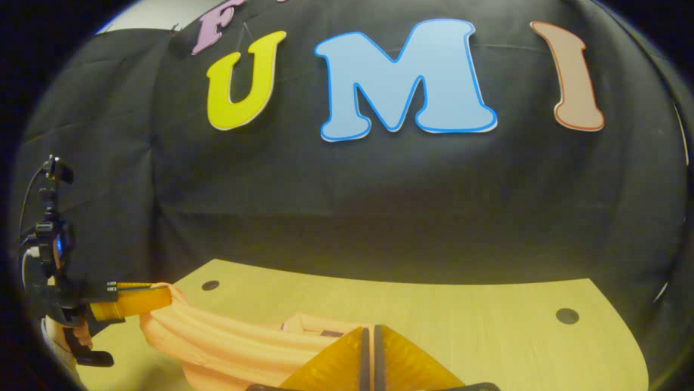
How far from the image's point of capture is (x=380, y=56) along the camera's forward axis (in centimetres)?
42.6

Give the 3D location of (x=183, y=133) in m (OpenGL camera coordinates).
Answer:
(-0.571, 0.262, -0.679)

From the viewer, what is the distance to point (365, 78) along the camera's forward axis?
449 mm

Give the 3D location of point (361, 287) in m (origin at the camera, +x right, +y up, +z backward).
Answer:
(0.029, -0.225, -0.491)

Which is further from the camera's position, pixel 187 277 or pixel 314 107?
pixel 187 277

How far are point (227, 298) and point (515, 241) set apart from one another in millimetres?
648

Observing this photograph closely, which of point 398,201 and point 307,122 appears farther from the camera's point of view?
point 307,122

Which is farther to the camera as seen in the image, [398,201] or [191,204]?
[191,204]

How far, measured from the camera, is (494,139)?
1.206ft

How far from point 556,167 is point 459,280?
1.102 ft

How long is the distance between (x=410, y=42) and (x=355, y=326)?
62.2 cm

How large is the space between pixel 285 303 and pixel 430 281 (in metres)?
0.318

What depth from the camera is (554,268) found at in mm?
354

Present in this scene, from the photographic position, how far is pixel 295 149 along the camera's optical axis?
0.535 metres

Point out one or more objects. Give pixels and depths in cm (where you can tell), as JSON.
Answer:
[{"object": "counter", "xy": [488, 340], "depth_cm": 26.4}, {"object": "shirt", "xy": [226, 347]}]

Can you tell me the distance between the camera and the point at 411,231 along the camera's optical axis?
0.463 meters

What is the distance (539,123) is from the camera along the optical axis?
32.4 cm

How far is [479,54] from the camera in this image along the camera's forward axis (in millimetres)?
343
